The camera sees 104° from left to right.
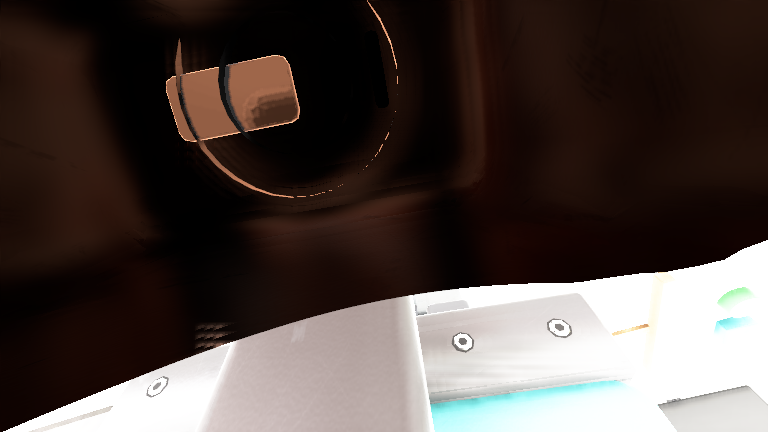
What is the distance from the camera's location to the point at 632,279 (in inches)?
12.27

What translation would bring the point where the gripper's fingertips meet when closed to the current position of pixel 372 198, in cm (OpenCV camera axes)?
(0.6, -0.2, -10.1)

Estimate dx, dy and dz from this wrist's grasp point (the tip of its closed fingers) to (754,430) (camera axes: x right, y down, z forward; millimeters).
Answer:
(595, 342, 320)

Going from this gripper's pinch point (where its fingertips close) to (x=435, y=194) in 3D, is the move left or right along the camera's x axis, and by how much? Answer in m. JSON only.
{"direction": "right", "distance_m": 0.017}

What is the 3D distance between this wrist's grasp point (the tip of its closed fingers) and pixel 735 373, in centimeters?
72.7

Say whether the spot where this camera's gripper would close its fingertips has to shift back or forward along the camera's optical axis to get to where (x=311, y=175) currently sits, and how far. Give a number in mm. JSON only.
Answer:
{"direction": "back", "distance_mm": 99}

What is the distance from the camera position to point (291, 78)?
0.056 meters

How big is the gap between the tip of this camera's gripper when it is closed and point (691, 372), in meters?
0.655

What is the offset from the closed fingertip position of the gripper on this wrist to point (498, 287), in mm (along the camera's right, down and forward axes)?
(125, 75, 149)

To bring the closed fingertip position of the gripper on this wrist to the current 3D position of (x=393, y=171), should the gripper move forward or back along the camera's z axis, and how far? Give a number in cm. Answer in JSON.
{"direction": "back", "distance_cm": 10.0}

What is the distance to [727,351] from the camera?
1.314ft

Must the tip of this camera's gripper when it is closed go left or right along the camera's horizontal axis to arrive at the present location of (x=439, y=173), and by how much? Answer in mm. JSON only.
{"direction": "right", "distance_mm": 18}

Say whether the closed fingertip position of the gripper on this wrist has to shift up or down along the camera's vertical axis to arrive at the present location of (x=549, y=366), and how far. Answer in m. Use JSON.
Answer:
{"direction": "down", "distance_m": 0.031}

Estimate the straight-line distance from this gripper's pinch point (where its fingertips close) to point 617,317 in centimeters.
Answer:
35.4

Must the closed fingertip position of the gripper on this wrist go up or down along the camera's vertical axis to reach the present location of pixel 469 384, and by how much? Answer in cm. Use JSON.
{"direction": "down", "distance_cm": 3.4}

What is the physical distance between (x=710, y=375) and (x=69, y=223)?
2.576ft

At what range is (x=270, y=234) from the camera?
0.053 m

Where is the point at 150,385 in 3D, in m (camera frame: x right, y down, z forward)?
(-0.055, 0.040, 0.071)

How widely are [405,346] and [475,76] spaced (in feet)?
0.147

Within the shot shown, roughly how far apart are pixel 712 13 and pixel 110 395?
2.979 m
